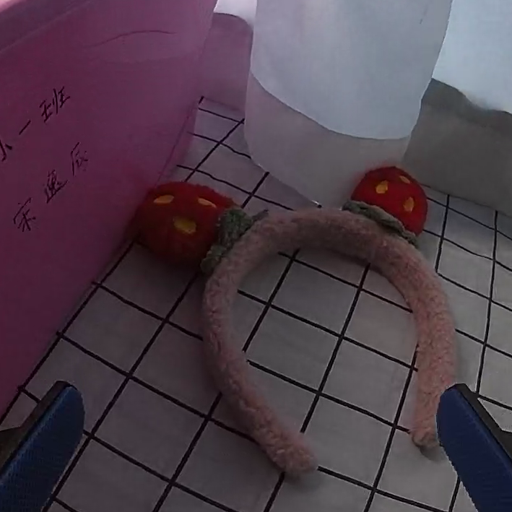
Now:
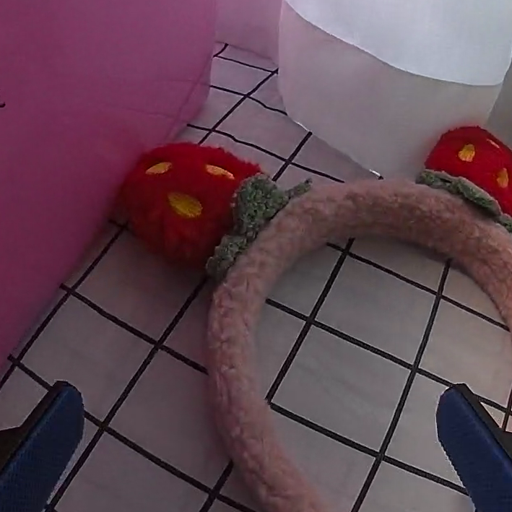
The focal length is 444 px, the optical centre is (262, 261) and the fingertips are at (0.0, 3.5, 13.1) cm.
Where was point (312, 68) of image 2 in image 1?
[270, 126]
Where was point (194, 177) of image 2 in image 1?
[190, 206]
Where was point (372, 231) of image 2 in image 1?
[311, 244]
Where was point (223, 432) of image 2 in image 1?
[216, 374]
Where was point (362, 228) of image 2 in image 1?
[304, 242]
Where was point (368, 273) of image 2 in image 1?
[309, 273]
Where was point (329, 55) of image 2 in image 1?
[282, 118]
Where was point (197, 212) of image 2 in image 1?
[193, 230]
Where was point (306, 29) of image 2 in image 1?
[266, 97]
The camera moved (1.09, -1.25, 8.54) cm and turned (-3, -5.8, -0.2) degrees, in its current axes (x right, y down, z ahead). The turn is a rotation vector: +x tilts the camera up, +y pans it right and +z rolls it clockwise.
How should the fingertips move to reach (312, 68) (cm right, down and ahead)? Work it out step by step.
In image 1: (270, 126)
Lens distortion: too large to triangulate
Depth ≈ 22.0 cm
Right of the camera ≈ 2.7 cm
Down from the camera ≈ -10.3 cm
From the fingertips = (right, down, depth) − fingertips = (2.7, -10.3, 22.0) − (0.0, 3.5, 13.1) = (2.7, -13.8, 8.9) cm
Between the fingers? no
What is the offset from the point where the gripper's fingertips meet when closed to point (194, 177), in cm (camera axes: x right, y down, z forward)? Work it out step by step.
In image 1: (190, 206)
Lens distortion: small
Without the rotation = (190, 206) rotated by (3, 5.8, 0.2) degrees = (235, 183)
Shift in x = 235 − 194 = 41 px
Pixels from centre = 235 − 262 = -27 px
Depth = (focal length × move right − pixels from centre × move ahead) / shift = (444 × 1.09 − (-27) × 8.54) / 41 = (483.96 − (-230.58)) / 41 = 714.54 / 41 = 17.4 cm
Right of the camera = (x − centre x) × depth / focal length = (194 − 262) × 17.4 / 444 = -2.7 cm
Down from the camera = (y − centre y) × depth / focal length = (177 − 261) × 17.4 / 444 = -3.3 cm
From the fingertips = (right, down, depth) − fingertips = (-2.7, -3.3, 17.4) − (0.0, 3.5, 13.1) = (-2.7, -6.8, 4.3) cm
Between the fingers? no
